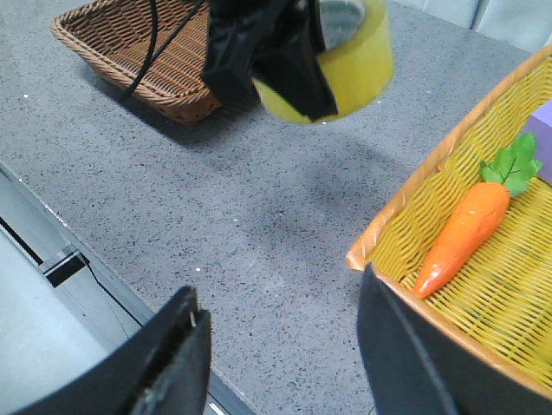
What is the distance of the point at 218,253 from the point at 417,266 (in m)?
0.174

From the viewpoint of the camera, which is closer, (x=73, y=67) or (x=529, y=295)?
(x=529, y=295)

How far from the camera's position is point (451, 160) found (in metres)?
0.403

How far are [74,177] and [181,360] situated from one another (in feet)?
1.312

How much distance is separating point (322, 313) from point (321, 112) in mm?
170

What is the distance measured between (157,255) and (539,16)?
2.016 ft

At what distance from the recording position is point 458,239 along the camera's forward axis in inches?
14.28

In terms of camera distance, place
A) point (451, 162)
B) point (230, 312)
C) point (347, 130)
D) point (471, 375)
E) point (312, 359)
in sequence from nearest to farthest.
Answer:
point (471, 375)
point (312, 359)
point (230, 312)
point (451, 162)
point (347, 130)

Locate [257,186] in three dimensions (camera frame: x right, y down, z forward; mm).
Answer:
(-19, -22, 442)

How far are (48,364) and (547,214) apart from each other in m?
1.163

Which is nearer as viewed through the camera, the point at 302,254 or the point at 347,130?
the point at 302,254

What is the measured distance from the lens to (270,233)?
1.326 feet

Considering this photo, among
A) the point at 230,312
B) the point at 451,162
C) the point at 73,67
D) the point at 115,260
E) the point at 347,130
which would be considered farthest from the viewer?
the point at 73,67

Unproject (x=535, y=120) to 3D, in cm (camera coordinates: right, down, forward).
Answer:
(24.9, -8.4, 41.2)

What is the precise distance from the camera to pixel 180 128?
495mm

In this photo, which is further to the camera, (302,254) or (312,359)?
(302,254)

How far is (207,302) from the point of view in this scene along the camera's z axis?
0.357 m

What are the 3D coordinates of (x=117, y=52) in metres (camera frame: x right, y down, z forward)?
(-0.213, -0.208, 0.571)

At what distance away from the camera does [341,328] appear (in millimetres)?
347

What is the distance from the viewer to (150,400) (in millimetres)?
73

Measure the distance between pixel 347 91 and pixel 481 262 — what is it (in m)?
0.203

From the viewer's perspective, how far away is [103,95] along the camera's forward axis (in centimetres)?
52.9

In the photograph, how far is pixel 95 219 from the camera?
407 mm
